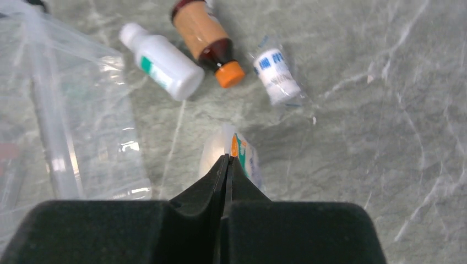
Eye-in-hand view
The white bottle @ column 167, row 65 — how long is it? Use centimetres.
=> 10.6 centimeters.
From this photo, how wide is the white bottle @ column 167, row 65? Use centimetres.
=> 4.1 centimeters.
Give me the range from the camera to the orange cap. Use centimetres.
=> 24.8 centimeters.
